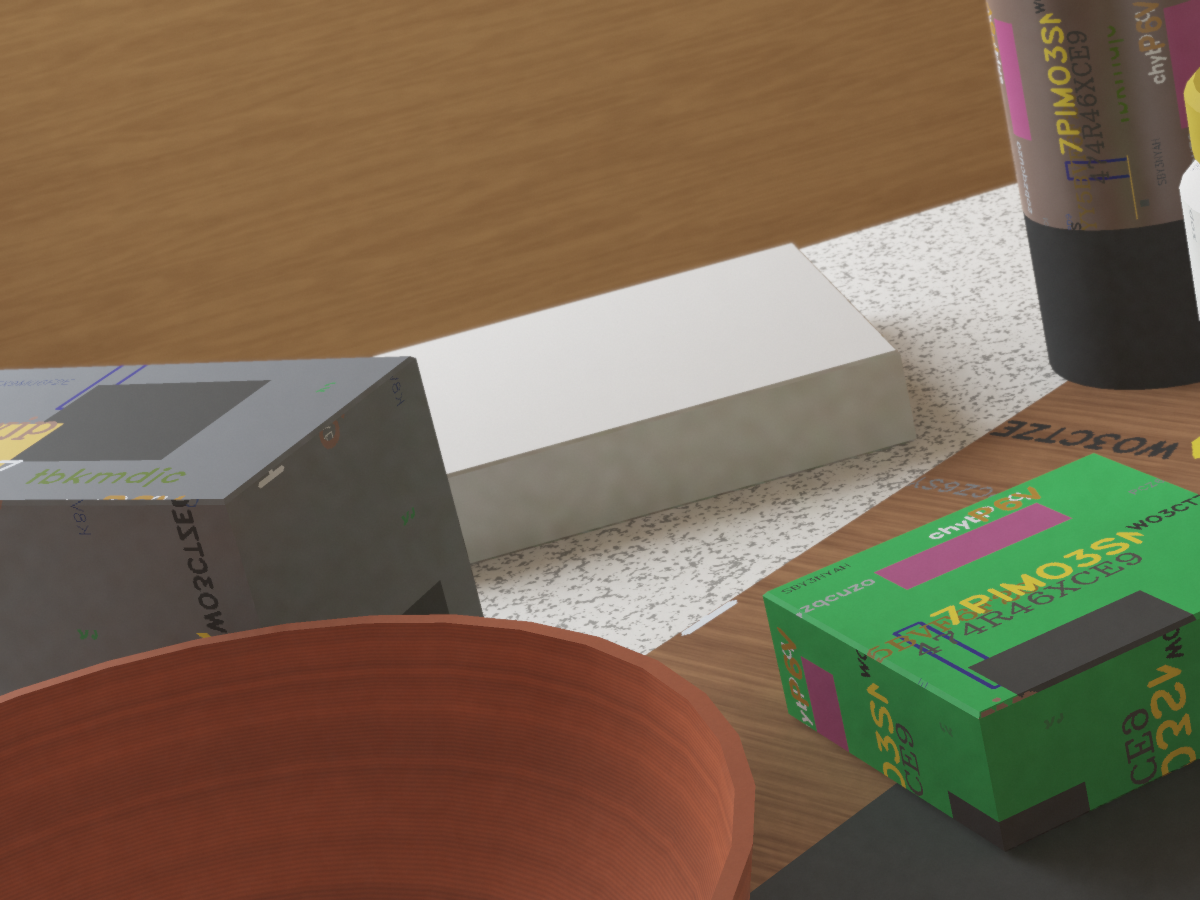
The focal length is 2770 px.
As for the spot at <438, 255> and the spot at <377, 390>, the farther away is the spot at <438, 255>.
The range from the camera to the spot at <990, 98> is 2895 mm.
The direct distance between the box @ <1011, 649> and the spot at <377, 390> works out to 135 mm.
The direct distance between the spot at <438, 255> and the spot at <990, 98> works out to 601 mm.
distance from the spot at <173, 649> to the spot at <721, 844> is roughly 124 mm
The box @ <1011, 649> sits 481 mm from the camera.
